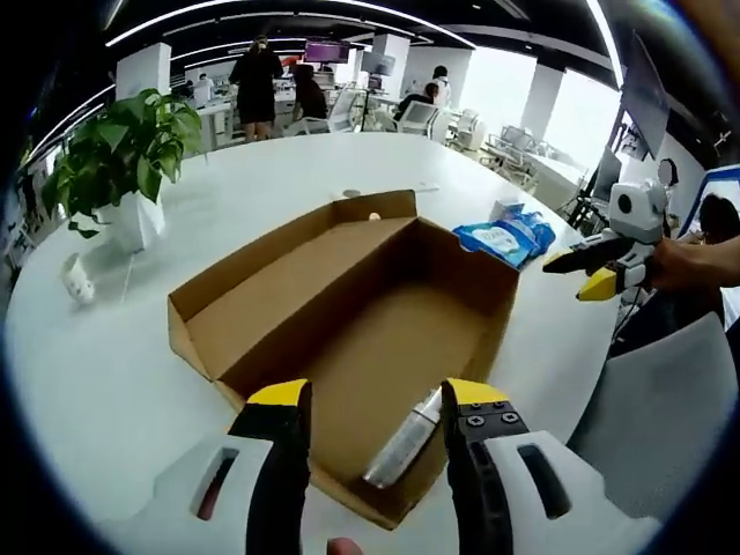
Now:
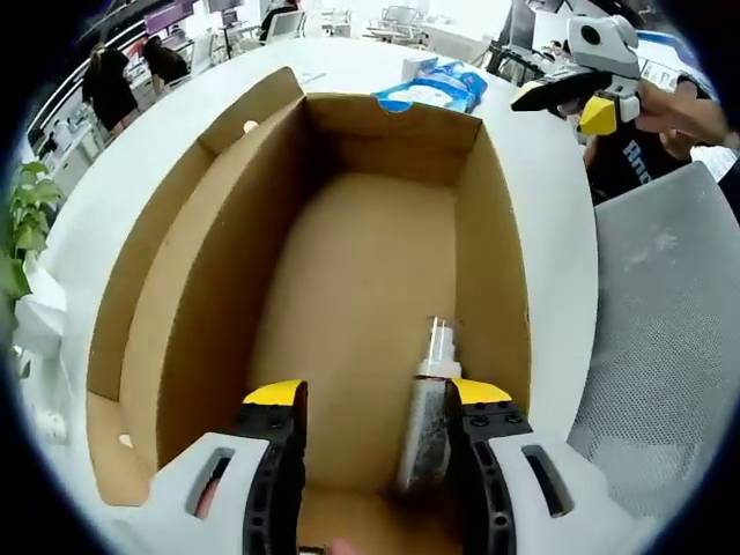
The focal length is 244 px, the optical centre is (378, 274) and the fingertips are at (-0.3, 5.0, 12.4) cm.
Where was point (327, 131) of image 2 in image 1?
[423, 241]
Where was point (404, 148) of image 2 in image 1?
[465, 277]
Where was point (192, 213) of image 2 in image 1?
[303, 265]
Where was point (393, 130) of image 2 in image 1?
[463, 261]
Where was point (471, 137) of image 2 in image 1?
[509, 285]
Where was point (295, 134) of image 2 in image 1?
[399, 243]
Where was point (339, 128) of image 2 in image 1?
[430, 243]
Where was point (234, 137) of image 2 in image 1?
[359, 217]
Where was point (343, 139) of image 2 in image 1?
[430, 255]
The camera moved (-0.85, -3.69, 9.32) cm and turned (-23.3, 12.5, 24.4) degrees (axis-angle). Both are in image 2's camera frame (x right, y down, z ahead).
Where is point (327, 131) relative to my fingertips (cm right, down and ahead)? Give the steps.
In image 1: (423, 241)
Lens distortion: too large to triangulate
Estimated depth: about 18.6 cm
Right of the camera: about -4.5 cm
Down from the camera: about -12.7 cm
Offset = (right, down, depth) - fingertips = (-4.5, -12.7, 18.6) - (-0.3, 5.0, 12.4) = (-4.2, -17.7, 6.2) cm
Would the fingertips close on that exact spot? no
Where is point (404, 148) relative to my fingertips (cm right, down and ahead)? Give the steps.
In image 1: (465, 277)
Lens distortion: too large to triangulate
Estimated depth: about 20.1 cm
Right of the camera: about 2.3 cm
Down from the camera: about -11.5 cm
Offset = (right, down, depth) - fingertips = (2.3, -11.5, 20.1) - (-0.3, 5.0, 12.4) = (2.6, -16.5, 7.7) cm
Would the fingertips close on that exact spot? no
